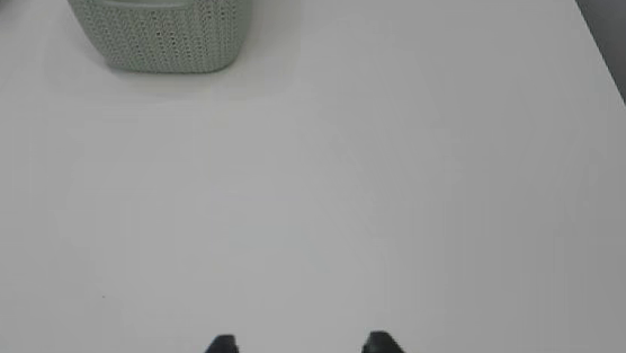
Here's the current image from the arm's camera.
the grey-green basket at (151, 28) along-axis offset from fingertips (metres) = 0.379
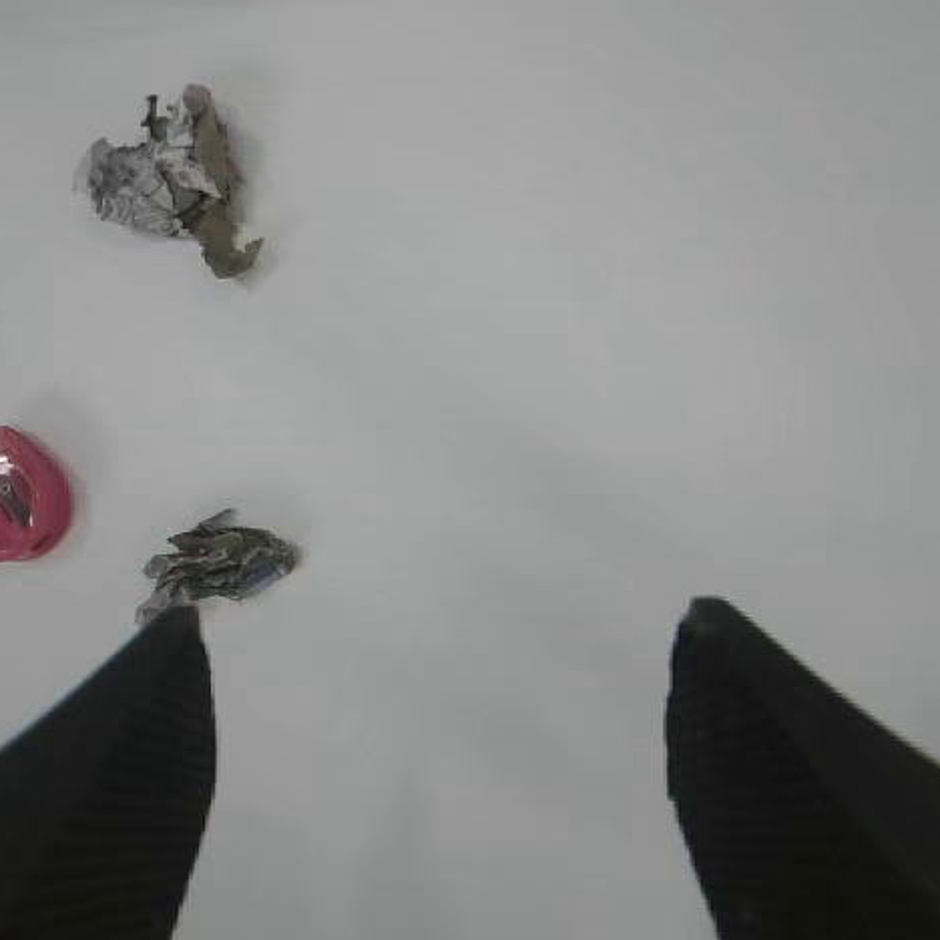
the pink pencil sharpener along-axis offset from fingertips (metres) = 0.176
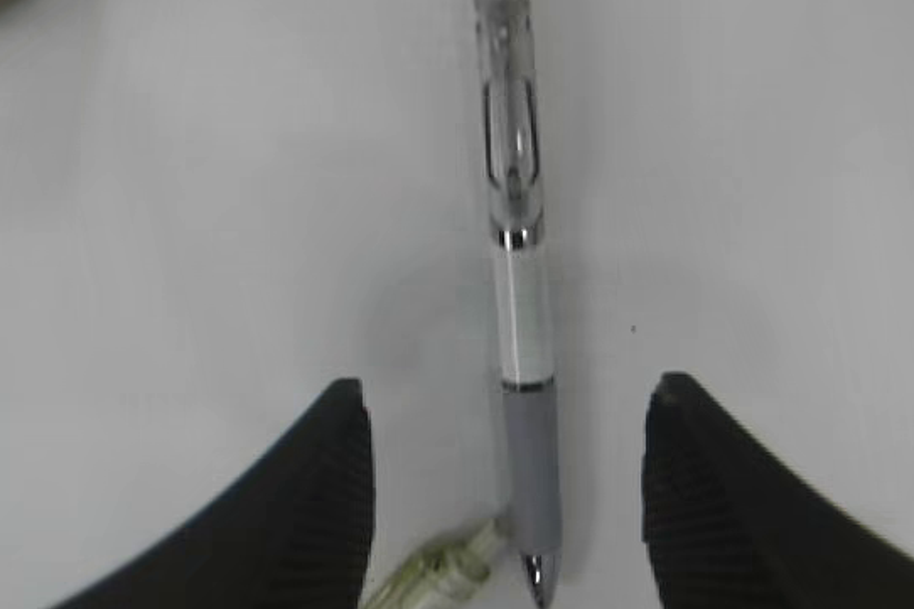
the pen at (503, 29) along-axis offset from fingertips (metres) = 0.068
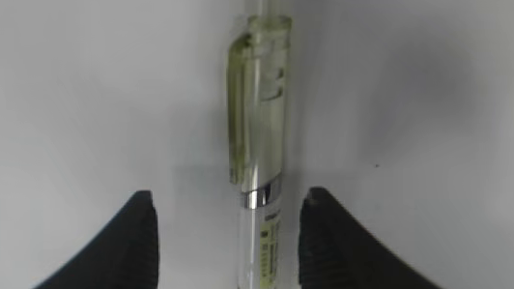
the pen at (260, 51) along-axis offset from fingertips (metres) = 0.008
